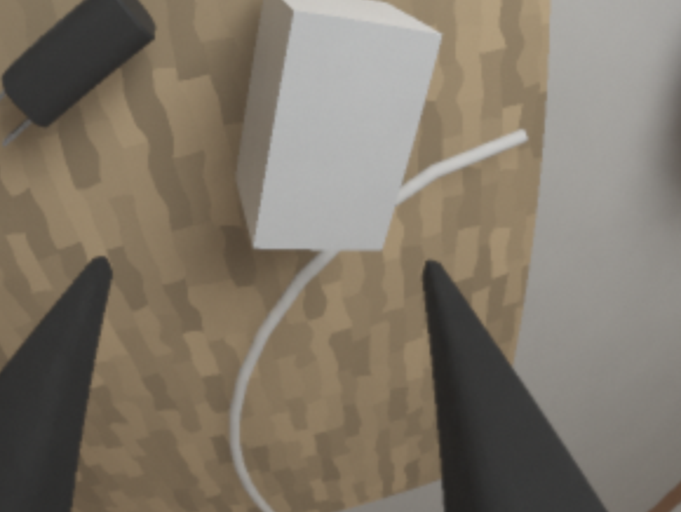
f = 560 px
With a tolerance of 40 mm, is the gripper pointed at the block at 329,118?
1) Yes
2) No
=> 1) Yes
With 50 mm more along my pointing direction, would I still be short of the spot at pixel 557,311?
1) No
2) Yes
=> 2) Yes
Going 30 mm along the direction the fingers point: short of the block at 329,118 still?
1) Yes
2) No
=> 1) Yes
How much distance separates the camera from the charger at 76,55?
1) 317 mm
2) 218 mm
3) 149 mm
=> 3) 149 mm
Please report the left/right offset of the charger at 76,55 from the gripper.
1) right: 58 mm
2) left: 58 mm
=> 2) left: 58 mm
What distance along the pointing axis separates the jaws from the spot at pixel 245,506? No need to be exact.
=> 9 mm
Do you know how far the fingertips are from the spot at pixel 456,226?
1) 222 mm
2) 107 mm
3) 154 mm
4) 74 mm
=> 3) 154 mm
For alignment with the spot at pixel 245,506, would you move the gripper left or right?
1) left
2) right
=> 1) left
